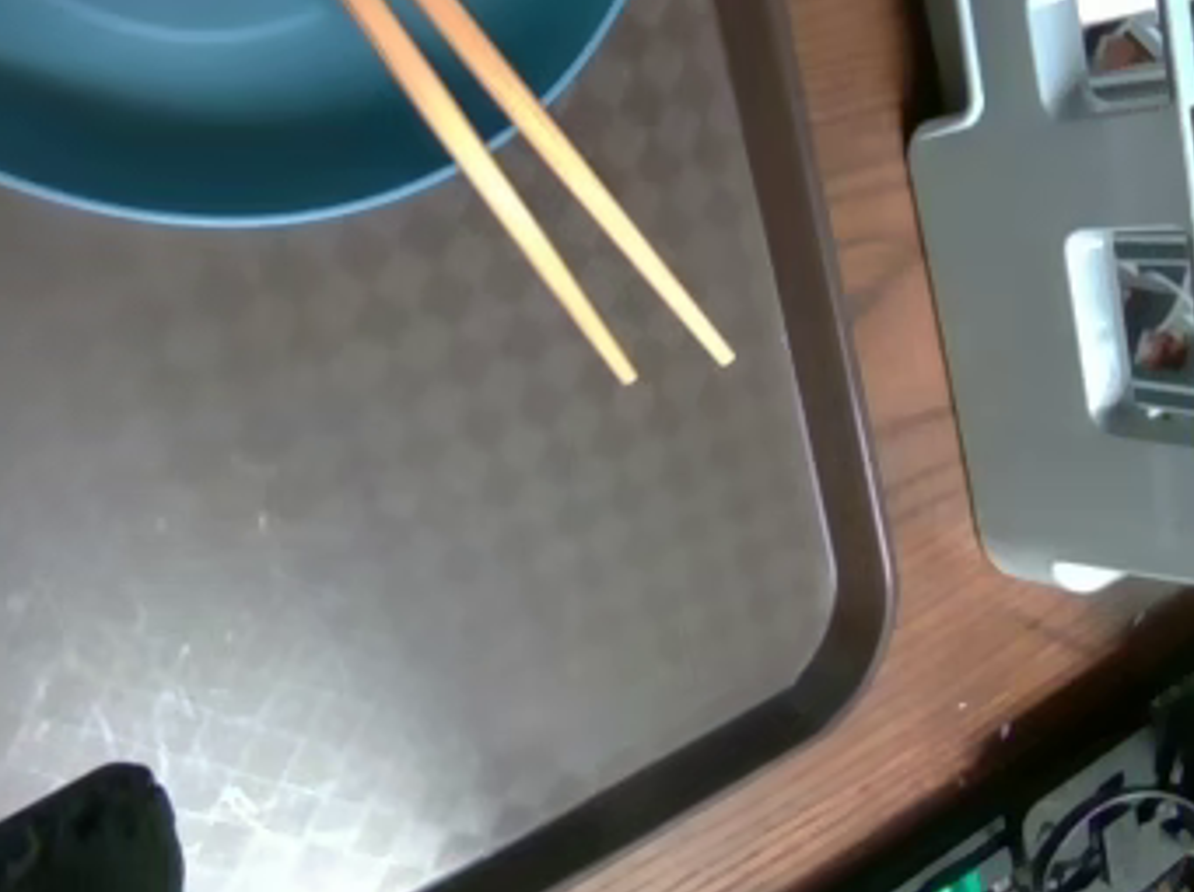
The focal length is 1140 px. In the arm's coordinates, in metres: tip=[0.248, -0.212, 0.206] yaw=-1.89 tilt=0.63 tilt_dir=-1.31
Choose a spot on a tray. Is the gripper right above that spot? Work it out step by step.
Tray: pixel (208, 505)
Spot straight below the gripper: (229, 457)
Gap right in the image ≈ -0.006 m
Gap up in the image ≈ -0.011 m
Image right, in the arm's axes = (cos(yaw), sin(yaw)) = (cos(-1.89), sin(-1.89)) = (-0.314, -0.949)
Image up, in the arm's axes = (-sin(yaw), cos(yaw)) = (0.949, -0.314)
Move = gap right · image right + gap up · image up = -0.006 · (-0.314, -0.949) + (-0.011) · (0.949, -0.314) = (-0.009, 0.009) m
Goal = tip + move = (0.248, -0.212) + (-0.009, 0.009) = (0.239, -0.203) m
Length of the move = √((-0.009)² + 0.009²) = 0.013 m
Lined up (within 0.02 m)? 0.013 < 0.02, so yes
